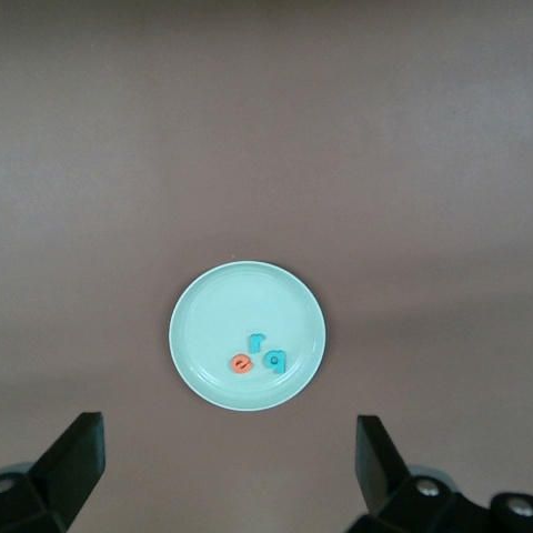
[request] How far must the end effector move forward until its tips are level with the green plate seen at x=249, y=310 in cm?
[reply] 39.7cm
